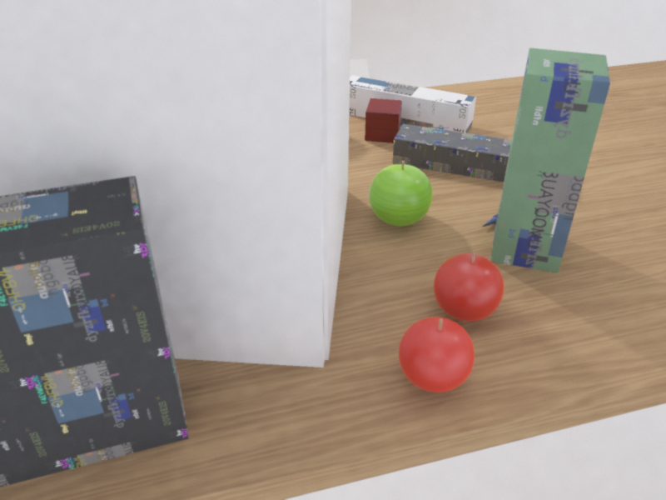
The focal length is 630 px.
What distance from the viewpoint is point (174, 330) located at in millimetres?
535

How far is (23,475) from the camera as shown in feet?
1.493

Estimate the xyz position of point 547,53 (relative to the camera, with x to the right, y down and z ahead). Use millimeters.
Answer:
(200, -183, 587)

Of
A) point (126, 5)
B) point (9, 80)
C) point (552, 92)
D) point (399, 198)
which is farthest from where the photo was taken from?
point (399, 198)

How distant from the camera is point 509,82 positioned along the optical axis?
106.8 cm

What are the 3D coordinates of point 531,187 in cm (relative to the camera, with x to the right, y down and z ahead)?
(19.2, -6.0, 60.7)

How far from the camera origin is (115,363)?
1.384ft

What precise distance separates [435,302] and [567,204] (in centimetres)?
15.8

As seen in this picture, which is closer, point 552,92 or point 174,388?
point 174,388

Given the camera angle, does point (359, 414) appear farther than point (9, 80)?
Yes

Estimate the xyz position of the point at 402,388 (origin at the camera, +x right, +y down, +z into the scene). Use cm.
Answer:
(5.9, 11.7, 53.0)

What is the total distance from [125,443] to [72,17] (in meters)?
0.298

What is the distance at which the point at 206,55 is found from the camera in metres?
0.389

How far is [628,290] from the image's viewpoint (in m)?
0.632

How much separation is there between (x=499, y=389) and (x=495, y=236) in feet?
0.592

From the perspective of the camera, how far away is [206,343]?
0.542 m

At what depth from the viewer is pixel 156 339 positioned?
42.1 cm

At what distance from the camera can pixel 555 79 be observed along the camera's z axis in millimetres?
542

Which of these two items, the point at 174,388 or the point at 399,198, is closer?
the point at 174,388

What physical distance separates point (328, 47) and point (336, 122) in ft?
0.383

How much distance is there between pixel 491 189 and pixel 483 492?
3.014 ft

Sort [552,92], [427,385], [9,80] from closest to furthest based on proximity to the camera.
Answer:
[9,80], [427,385], [552,92]

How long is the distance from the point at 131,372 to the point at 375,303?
0.260 metres
